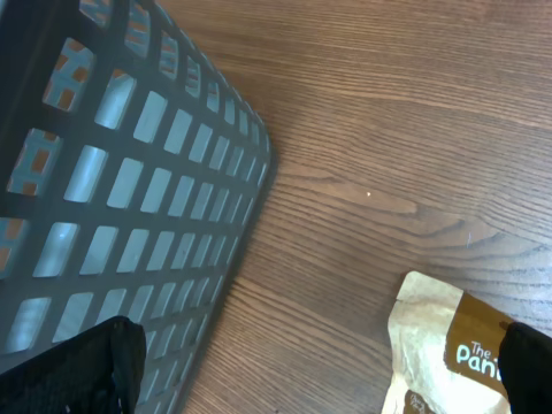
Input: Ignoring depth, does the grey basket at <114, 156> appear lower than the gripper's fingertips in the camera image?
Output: no
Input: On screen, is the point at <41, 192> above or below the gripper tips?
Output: above
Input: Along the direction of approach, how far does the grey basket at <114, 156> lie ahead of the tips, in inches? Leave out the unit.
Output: 3.8
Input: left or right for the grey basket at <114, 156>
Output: left
